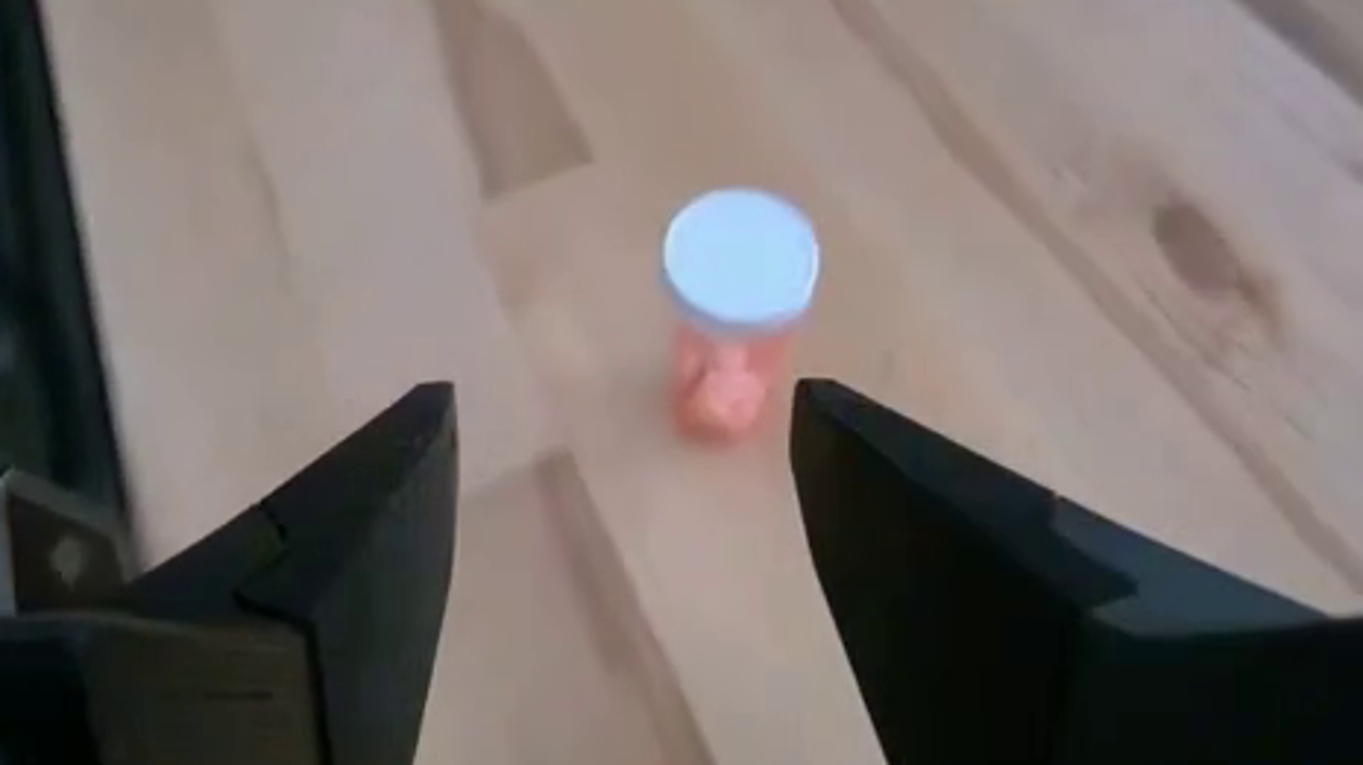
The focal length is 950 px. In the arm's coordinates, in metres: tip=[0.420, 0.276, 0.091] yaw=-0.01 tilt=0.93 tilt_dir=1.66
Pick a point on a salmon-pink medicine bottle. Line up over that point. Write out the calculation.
Salmon-pink medicine bottle: at (743, 238)
Spot straight below the gripper: (665, 599)
Error right in the image ≈ 0.018 m
Error up in the image ≈ 0.046 m
Image right, in the arm's axes = (cos(yaw), sin(yaw)) = (cos(-0.01), sin(-0.01)) = (1.000, -0.010)
Image up, in the arm's axes = (-sin(yaw), cos(yaw)) = (0.010, 1.000)
Move = error right × image right + error up × image up = 0.018 × (1.000, -0.010) + 0.046 × (0.010, 1.000) = (0.018, 0.046) m
New position = tip + move = (0.420, 0.276) + (0.018, 0.046) = (0.438, 0.322) m
Distance to move = √(0.018² + 0.046²) = 0.049 m
Lined up before moving (within 0.02 m)? 0.049 ≥ 0.02, so no
